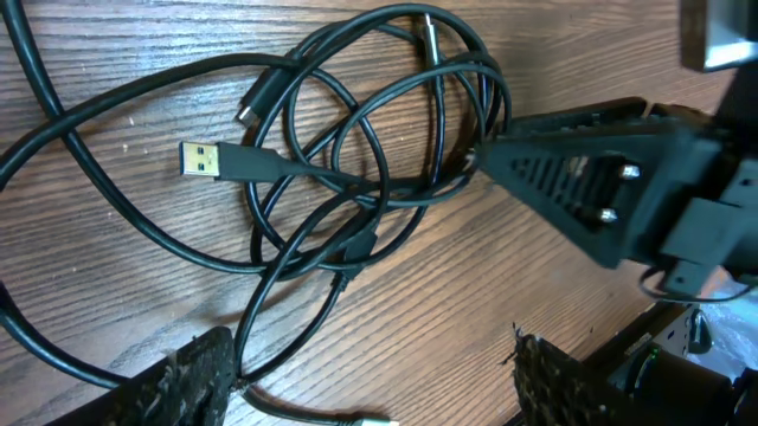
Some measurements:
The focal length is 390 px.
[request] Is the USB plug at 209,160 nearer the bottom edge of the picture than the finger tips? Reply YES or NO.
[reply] NO
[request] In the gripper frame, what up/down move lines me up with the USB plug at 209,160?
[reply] 1.1 inches up
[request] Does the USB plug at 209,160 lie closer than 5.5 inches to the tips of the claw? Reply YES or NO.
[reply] YES
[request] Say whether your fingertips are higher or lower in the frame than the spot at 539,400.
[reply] higher
